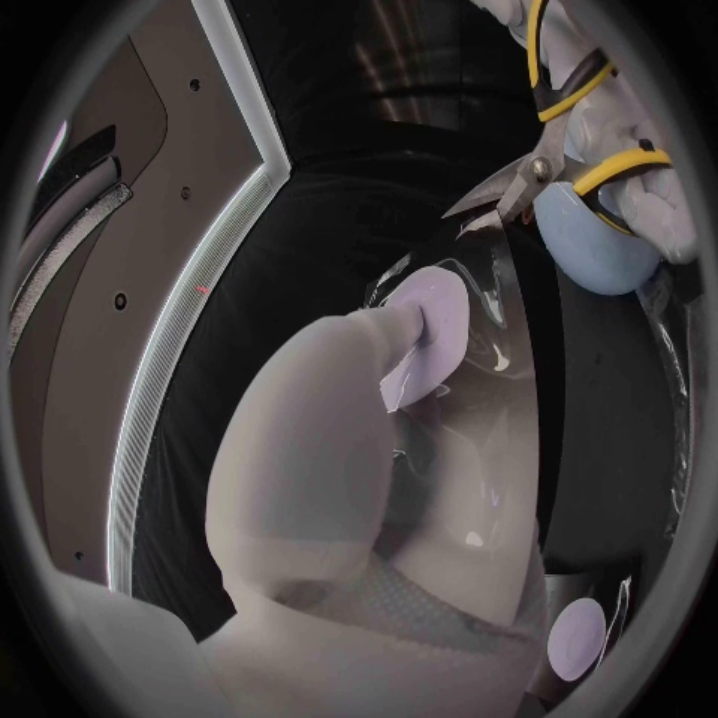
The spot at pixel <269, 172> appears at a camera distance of 121.3 cm.
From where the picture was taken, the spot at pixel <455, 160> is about 88.4 cm away.
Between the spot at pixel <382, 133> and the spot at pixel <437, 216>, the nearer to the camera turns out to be the spot at pixel <437, 216>.
